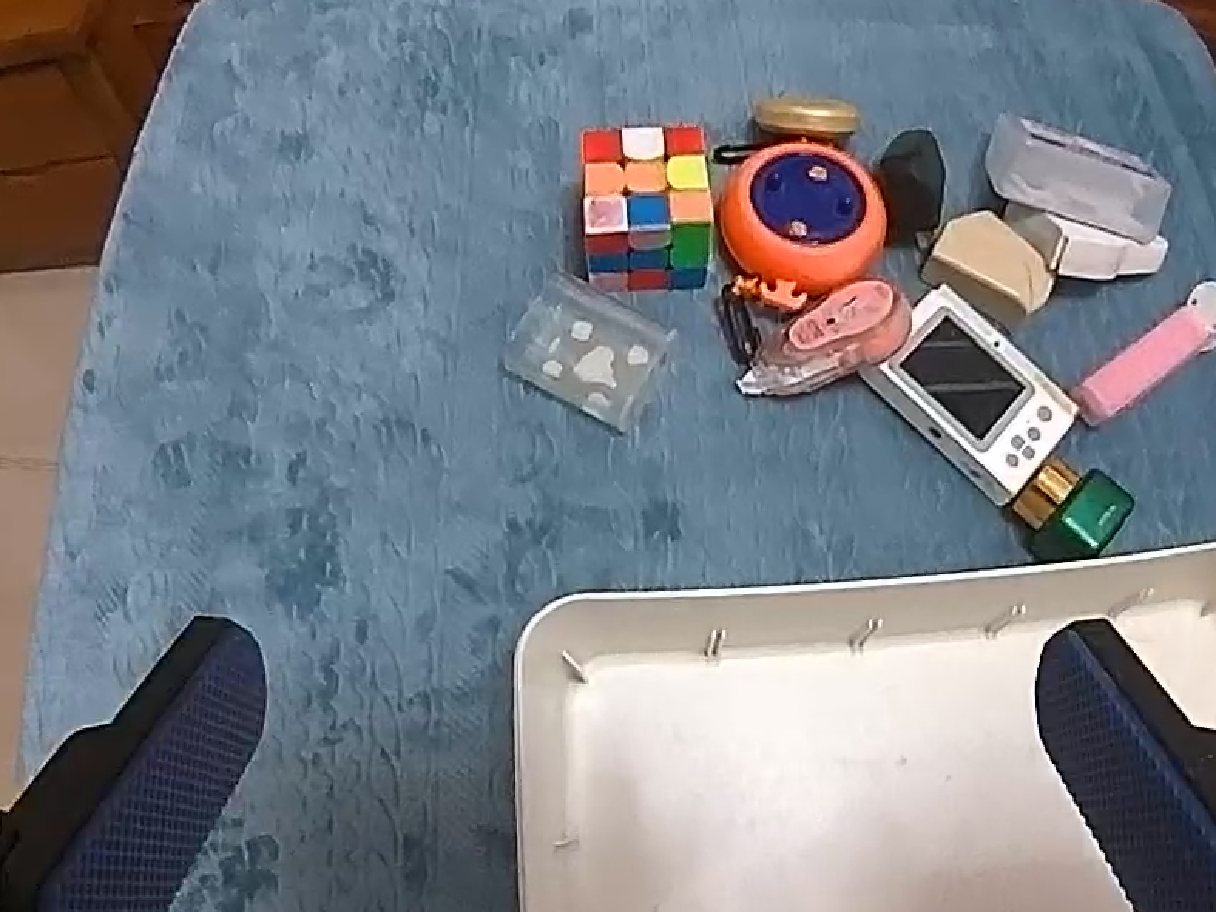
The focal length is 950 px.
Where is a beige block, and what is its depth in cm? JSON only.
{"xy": [988, 258], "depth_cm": 42.2}
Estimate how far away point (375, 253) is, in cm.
44.5
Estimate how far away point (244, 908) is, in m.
0.313
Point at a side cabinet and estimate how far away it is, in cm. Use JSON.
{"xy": [10, 53], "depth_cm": 80.2}
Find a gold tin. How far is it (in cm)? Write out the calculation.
Pixel: (803, 122)
Edge pixels: (752, 117), (859, 123)
Apparent size = sqrt((859 - 752)^2 + (123 - 117)^2) = 107 px
Real size ≈ 5.3 cm
Distance from the camera = focal length * real size / apparent size = 950 * 5.3 / 107 = 47.1 cm
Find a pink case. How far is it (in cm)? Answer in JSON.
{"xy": [1151, 354], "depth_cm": 40.2}
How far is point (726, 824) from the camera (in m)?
0.334
